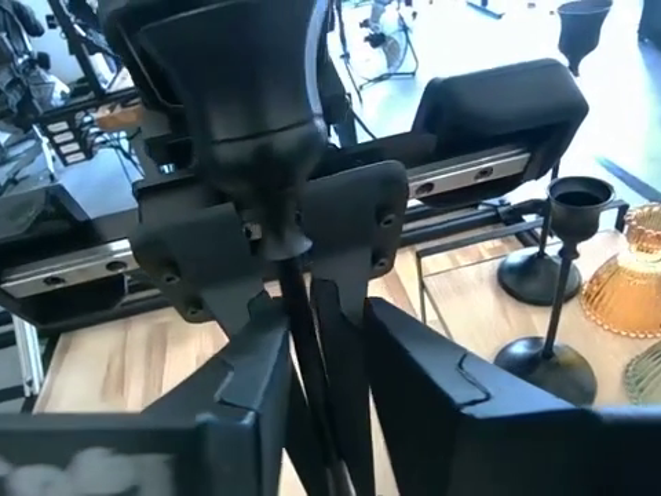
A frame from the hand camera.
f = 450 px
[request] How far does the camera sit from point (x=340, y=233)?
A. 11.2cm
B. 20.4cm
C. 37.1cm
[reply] A
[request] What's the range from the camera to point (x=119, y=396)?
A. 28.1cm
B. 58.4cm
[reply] B
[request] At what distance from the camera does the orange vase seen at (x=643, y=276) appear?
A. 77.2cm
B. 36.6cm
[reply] B
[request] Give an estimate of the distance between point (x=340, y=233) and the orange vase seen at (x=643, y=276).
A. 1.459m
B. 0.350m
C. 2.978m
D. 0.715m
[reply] B
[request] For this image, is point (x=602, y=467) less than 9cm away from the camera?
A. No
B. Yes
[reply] B
